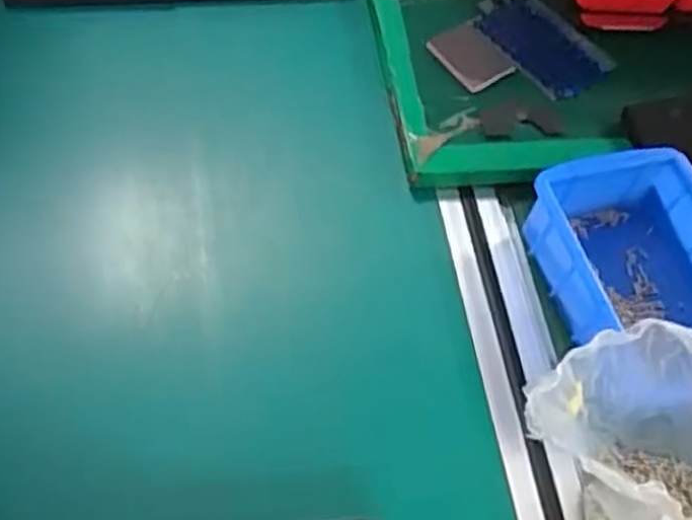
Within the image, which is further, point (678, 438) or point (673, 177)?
point (673, 177)

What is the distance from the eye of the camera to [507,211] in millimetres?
513

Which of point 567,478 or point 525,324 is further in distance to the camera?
point 525,324

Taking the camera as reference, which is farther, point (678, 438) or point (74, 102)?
point (74, 102)

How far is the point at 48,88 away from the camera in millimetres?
763

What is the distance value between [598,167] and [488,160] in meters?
0.068

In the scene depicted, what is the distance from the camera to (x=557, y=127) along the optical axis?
520mm

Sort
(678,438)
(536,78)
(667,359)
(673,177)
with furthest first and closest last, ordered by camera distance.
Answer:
(536,78)
(673,177)
(678,438)
(667,359)

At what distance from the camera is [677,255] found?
0.510 meters

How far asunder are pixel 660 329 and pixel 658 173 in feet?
0.525

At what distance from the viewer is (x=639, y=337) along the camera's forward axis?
35.8 centimetres

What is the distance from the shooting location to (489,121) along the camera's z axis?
51.3 cm

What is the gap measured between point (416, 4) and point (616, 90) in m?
0.152

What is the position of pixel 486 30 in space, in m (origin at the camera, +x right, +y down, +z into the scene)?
(0.100, -0.164, 0.559)

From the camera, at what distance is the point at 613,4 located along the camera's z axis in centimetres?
52.1

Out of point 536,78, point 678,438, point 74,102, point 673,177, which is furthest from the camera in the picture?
point 74,102

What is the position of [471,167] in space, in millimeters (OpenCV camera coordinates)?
(79, -59, 497)

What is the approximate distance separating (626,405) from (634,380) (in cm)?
2.0

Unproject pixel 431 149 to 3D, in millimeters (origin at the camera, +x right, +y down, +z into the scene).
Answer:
(54, -71, 496)

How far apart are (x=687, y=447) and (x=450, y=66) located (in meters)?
0.277

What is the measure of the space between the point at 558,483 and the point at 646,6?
1.034ft

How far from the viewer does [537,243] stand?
48.1 centimetres

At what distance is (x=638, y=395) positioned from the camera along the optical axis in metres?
0.385
